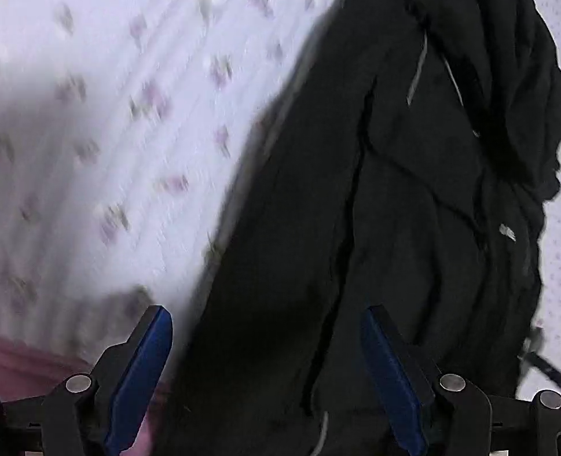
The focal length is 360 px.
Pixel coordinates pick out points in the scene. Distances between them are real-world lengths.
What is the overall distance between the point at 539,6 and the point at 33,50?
95.8cm

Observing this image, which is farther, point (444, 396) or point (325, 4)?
point (325, 4)

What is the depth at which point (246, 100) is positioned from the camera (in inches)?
7.14

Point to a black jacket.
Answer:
(422, 169)

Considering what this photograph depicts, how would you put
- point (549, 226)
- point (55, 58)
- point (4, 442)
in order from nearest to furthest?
point (4, 442)
point (55, 58)
point (549, 226)

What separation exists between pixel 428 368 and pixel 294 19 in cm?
20.1

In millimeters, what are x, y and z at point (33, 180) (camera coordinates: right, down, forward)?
(-101, -19, 121)

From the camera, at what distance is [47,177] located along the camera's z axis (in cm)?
12.4

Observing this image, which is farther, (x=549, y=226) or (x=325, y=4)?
(x=549, y=226)

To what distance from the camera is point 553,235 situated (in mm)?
715

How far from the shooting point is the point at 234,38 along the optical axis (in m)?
0.173

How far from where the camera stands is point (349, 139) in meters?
0.191

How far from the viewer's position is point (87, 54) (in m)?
0.131

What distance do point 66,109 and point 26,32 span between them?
45 mm

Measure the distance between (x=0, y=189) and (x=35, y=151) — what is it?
0.022 metres

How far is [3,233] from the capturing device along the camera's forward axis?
0.114 metres

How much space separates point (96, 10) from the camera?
12.9cm

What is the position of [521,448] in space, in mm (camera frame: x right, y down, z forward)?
(58, 53, 58)
